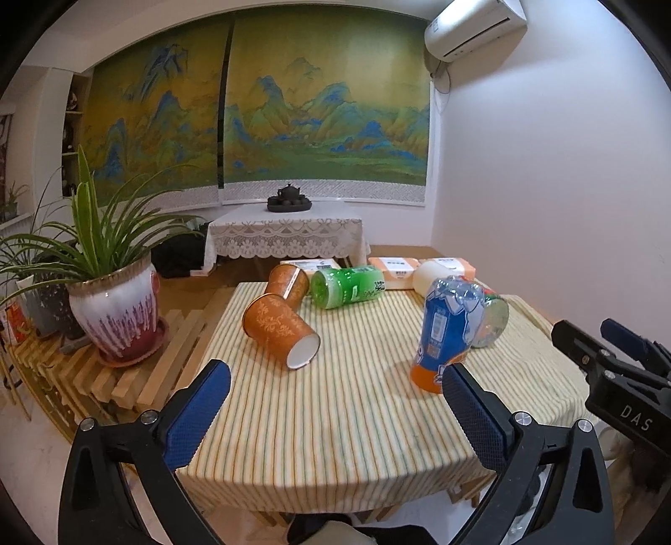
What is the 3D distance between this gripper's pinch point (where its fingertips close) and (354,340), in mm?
242

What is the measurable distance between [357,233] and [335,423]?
98.9 centimetres

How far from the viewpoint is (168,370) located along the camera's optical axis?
0.998ft

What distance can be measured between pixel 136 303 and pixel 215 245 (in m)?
0.917

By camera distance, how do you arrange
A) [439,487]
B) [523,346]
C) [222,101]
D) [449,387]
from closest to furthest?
[449,387], [439,487], [523,346], [222,101]

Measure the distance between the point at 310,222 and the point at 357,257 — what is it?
0.267 meters

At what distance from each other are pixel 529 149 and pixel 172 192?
222.8cm

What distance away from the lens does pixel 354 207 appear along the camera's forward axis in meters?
1.800

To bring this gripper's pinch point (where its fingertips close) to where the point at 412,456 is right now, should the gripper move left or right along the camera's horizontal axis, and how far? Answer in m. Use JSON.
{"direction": "right", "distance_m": 0.070}

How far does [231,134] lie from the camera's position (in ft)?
4.803

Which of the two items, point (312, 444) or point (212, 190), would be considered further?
point (212, 190)

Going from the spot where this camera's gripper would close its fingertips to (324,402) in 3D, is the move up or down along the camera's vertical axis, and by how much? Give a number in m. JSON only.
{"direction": "down", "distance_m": 0.093}

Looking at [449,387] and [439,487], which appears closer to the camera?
[449,387]

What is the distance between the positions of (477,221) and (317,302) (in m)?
1.307

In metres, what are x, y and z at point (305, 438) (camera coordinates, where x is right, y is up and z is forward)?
(-0.030, -0.147, 0.217)

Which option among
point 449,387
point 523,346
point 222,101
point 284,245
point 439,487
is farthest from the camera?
point 222,101

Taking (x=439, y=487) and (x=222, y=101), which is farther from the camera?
(x=222, y=101)

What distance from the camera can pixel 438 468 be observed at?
183mm

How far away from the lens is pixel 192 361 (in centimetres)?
32.7

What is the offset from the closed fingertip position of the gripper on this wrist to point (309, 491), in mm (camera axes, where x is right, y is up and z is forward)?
(-24, -146, 42)

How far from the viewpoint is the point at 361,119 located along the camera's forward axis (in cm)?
152.1

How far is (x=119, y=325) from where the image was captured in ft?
0.825

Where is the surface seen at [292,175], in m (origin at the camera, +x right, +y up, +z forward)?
(-0.310, 0.761, 1.657)

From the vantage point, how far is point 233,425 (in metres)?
0.220

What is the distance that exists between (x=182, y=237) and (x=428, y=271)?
4.464ft

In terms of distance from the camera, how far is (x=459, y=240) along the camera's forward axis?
155.3cm

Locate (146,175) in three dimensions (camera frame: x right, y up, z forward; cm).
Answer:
(-146.5, 84.2, 145.0)
